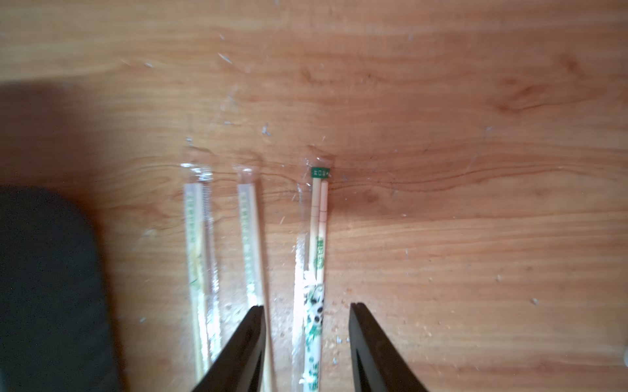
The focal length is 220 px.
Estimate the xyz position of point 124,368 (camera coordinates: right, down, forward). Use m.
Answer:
(-0.136, 0.123, 0.163)

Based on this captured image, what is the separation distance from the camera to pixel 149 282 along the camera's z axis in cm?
15.7

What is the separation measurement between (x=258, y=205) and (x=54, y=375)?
0.13 metres

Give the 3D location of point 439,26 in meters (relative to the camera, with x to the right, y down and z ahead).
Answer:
(0.081, -0.095, 0.136)

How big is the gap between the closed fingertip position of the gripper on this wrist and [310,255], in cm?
5.6

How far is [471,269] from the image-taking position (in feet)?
0.48

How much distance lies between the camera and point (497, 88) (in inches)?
5.40

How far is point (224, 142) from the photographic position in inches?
5.81

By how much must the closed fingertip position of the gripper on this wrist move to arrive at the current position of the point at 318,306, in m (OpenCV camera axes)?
(0.007, 0.022, 0.054)

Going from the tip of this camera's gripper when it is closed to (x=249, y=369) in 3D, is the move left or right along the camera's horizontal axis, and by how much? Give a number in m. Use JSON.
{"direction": "left", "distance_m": 0.020}

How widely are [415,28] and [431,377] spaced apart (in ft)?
0.72

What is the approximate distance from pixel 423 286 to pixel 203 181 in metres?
0.16

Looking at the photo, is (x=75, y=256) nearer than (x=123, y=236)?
Yes

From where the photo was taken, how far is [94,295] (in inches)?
5.64

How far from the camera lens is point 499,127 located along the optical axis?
0.14 m

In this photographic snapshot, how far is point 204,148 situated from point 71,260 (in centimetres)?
9.8

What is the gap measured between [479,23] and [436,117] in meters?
0.06

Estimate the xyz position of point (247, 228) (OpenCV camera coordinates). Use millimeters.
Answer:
(-41, 23, 151)

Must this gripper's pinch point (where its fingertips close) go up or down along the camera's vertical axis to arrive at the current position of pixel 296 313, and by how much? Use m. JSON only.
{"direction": "down", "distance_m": 0.029}

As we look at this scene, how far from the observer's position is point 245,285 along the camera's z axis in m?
0.15

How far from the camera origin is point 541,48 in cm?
13.4

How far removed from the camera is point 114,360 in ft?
0.51

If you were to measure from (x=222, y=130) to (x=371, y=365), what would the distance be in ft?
0.46
